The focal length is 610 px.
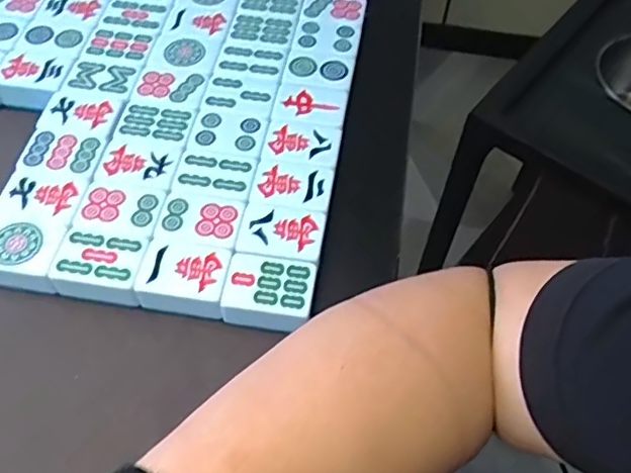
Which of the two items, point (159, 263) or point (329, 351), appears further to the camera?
point (159, 263)

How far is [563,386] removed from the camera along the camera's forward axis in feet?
0.82

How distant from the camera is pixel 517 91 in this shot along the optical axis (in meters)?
0.72

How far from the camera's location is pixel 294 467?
0.764 ft

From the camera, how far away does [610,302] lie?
0.25m

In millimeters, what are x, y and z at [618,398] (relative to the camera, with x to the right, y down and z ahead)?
(118, 63, 236)

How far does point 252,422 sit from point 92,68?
1.058 ft

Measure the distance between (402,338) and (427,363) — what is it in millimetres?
15

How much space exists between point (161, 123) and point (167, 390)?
0.608 ft

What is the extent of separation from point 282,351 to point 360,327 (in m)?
0.04

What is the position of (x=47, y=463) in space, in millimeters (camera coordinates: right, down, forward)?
(-146, 123, 329)

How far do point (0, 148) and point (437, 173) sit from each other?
98.3 centimetres

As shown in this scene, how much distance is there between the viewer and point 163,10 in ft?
1.61

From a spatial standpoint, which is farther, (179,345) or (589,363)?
(179,345)

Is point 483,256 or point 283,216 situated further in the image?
point 483,256

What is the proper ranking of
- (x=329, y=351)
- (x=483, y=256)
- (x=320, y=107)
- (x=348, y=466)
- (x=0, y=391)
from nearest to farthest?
1. (x=348, y=466)
2. (x=329, y=351)
3. (x=0, y=391)
4. (x=320, y=107)
5. (x=483, y=256)

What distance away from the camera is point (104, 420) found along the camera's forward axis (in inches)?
13.39

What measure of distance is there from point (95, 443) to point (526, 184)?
78.4cm

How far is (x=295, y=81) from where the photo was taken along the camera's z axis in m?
0.45

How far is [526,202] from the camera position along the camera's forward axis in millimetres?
994

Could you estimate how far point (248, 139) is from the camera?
418mm

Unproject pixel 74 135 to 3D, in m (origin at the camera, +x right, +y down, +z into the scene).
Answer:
(-0.166, -0.069, 0.416)

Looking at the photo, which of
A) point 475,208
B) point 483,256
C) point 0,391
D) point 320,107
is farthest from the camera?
point 475,208
